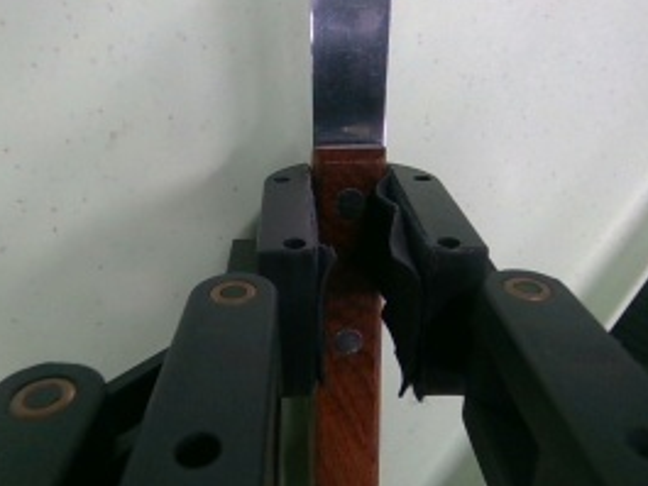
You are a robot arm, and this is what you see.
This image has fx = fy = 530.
Input: What's the depth of the spot at pixel <316, 152> in this frame?
Output: 3.8 inches
Input: Compare the spot at pixel <546, 257> with the spot at pixel <125, 116>: which one is closer to the camera?
Output: the spot at pixel <125, 116>
Input: Roughly how far is the spot at pixel <191, 128> from the spot at pixel <69, 69> in the actual scene?
Output: 0.9 inches
Input: Please report the distance between the lens and the spot at pixel <191, 128>.
Output: 4.1 inches
Input: What's the depth of the spot at pixel <380, 84> in this frame?
Output: 3.8 inches
Input: From this vantage point, how far off is the spot at pixel <526, 155>?
Output: 5.6 inches
Input: Range to the spot at pixel <69, 69>?
Output: 3.6 inches
Input: Any idea how far the spot at pixel <316, 152> is from the spot at pixel <546, 257>?
Output: 3.5 inches
